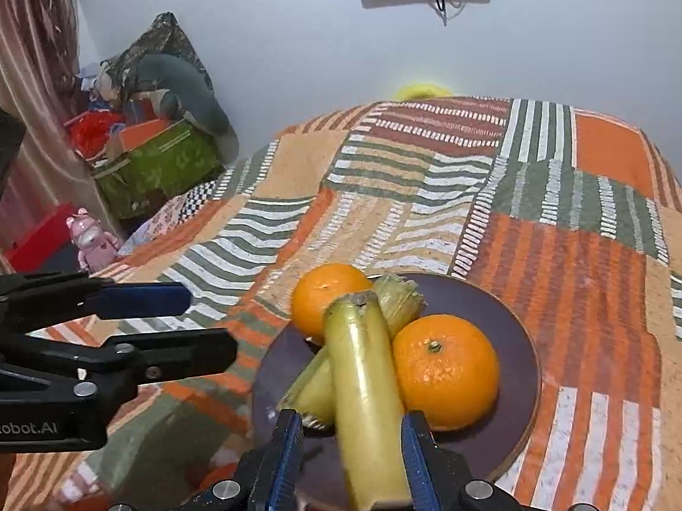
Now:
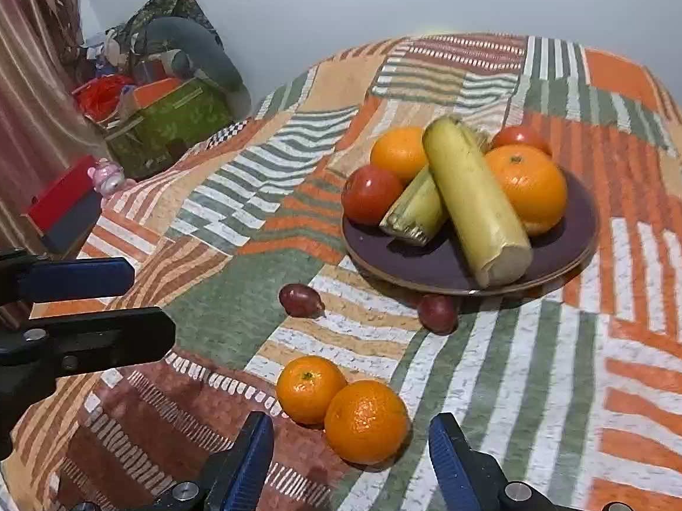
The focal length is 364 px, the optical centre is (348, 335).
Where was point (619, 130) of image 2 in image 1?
[601, 236]
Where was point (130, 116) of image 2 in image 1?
[117, 157]
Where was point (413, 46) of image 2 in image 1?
[381, 117]
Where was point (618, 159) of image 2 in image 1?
[592, 286]
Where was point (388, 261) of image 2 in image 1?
hidden
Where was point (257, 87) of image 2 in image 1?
[245, 131]
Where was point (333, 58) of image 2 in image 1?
[296, 130]
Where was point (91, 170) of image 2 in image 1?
[70, 220]
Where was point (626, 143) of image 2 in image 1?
[607, 255]
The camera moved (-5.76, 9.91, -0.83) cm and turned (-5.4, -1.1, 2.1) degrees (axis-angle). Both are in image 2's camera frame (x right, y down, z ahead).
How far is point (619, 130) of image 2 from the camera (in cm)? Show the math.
In image 1: (601, 236)
Lens distortion: too large to triangulate
Depth: about 26.9 cm
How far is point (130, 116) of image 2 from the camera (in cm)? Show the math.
In image 1: (117, 157)
Lens distortion: too large to triangulate
Depth: about 106.3 cm
